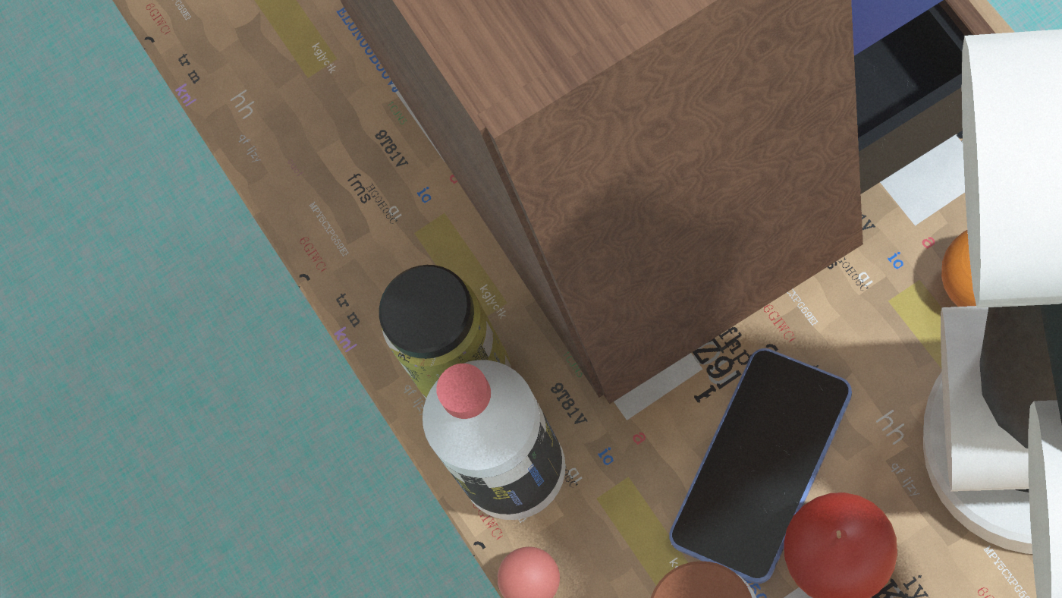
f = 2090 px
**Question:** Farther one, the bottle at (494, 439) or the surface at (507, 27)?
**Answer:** the bottle at (494, 439)

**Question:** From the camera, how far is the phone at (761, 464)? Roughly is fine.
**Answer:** 1.3 metres

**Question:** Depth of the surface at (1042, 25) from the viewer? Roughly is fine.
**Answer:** 2.4 metres

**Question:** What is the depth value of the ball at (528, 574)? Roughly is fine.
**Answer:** 1.3 metres

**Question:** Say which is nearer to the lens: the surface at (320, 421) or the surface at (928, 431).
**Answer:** the surface at (928, 431)

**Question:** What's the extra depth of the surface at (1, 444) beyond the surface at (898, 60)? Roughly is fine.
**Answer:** 1.0 metres

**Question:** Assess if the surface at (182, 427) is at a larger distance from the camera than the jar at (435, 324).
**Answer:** yep

